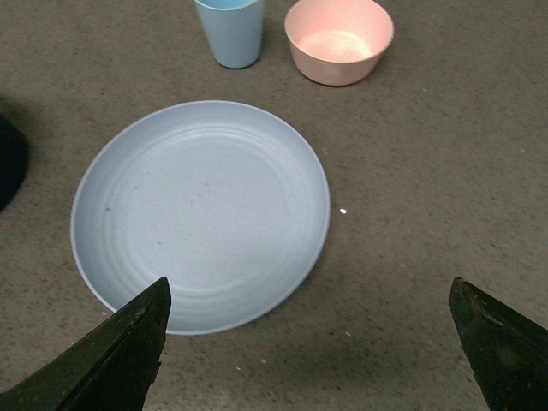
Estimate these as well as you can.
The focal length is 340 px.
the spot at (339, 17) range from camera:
0.416 meters
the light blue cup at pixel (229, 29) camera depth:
0.352 meters
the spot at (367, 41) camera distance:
0.404 meters
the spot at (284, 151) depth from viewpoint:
0.333 meters
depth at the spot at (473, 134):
0.358 meters
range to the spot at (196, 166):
0.336 meters
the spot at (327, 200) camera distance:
0.293 meters
